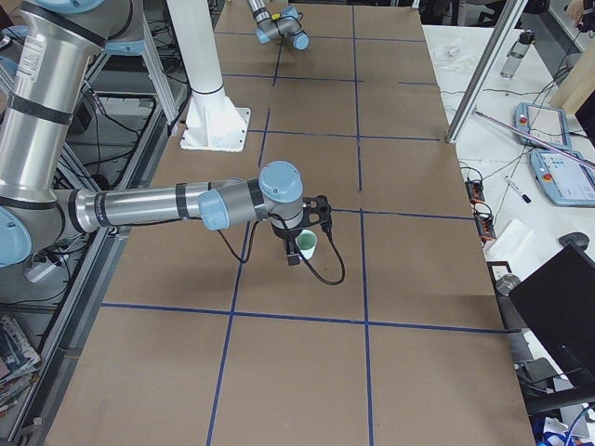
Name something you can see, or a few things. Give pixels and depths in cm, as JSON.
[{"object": "aluminium frame post", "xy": [511, 16], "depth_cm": 101.6}, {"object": "clear water bottle", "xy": [517, 52], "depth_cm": 181.9}, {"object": "white pedestal column with base", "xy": [215, 123], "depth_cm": 138.3}, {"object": "black monitor", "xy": [557, 300], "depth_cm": 82.4}, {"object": "long reacher grabber stick", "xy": [561, 150], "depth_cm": 152.2}]
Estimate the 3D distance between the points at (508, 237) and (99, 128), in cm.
276.2
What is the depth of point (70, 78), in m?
0.554
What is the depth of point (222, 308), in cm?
103.4
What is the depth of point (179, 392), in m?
0.902
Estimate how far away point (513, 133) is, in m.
1.615
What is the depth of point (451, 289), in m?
1.066
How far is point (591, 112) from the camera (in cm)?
174.8
